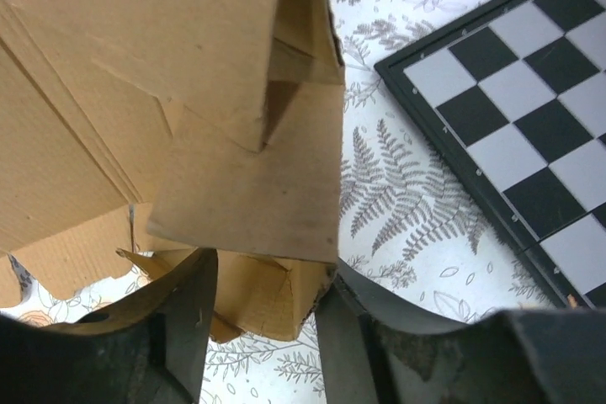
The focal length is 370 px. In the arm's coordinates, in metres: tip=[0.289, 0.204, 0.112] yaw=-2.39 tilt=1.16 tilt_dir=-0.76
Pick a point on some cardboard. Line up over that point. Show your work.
Cardboard: pixel (123, 122)
Going straight down, the gripper lands at: (262, 250)
Error right in the picture ~ -0.075 m
Error up in the picture ~ 0.072 m
Picture right, in the arm's axes = (cos(yaw), sin(yaw)) = (cos(-2.39), sin(-2.39)) = (-0.731, -0.683)
Picture up, in the arm's axes = (-sin(yaw), cos(yaw)) = (0.683, -0.731)
Move = error right * picture right + error up * picture up = -0.075 * (-0.731, -0.683) + 0.072 * (0.683, -0.731) = (0.104, -0.001) m
Goal = tip + move = (0.289, 0.204) + (0.104, -0.001) = (0.393, 0.203) m
Length of the move = sqrt(0.104**2 + (-0.001)**2) = 0.104 m
Lined up already (within 0.02 m)? 0.104 >= 0.02, so no
